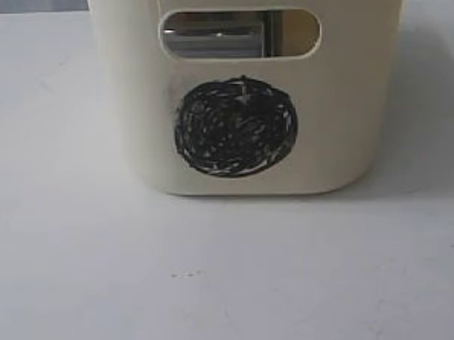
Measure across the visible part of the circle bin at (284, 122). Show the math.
Real span: about 15.6 cm
Edge pixels: (98, 42), (395, 42)
Span in pixels = 395 - 98 = 297 px
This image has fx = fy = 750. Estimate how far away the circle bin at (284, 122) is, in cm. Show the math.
Distance from the camera = focal length * real span / span in pixels = 750 * 15.6 / 297 = 39.4 cm
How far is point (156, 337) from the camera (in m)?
0.350
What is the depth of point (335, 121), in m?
0.407
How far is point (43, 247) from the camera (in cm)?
41.1
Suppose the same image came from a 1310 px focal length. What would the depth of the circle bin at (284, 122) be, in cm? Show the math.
Distance from the camera = focal length * real span / span in pixels = 1310 * 15.6 / 297 = 68.8 cm
